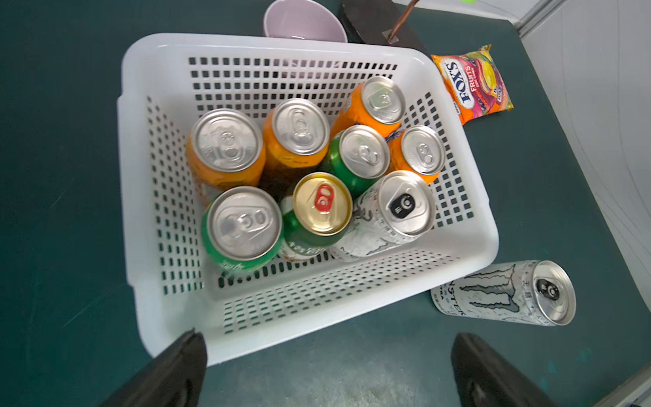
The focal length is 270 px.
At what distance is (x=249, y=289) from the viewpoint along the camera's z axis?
296 millimetres

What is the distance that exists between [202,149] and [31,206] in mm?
201

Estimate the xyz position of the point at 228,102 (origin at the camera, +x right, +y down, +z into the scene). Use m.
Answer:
(-0.113, -0.110, 0.309)

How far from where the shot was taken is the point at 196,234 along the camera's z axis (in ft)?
0.94

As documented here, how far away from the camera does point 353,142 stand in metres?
0.26

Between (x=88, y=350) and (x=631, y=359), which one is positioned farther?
(x=631, y=359)

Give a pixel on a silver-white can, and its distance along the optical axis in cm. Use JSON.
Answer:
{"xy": [401, 207], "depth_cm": 21.5}

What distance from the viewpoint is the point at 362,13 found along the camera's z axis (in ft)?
1.48

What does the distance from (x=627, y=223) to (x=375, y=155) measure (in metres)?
0.65

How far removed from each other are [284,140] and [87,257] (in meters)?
0.22

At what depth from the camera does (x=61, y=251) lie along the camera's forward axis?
0.854 ft

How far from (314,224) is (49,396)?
0.868 feet

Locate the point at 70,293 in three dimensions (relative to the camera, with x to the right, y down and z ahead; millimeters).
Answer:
(-239, 79, 254)

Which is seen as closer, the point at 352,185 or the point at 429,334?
the point at 352,185

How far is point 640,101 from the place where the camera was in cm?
50.0

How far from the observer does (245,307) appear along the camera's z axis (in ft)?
0.83

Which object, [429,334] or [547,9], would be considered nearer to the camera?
[429,334]

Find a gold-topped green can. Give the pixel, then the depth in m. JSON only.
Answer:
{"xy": [321, 203], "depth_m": 0.228}

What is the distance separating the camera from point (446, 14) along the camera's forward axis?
561 millimetres
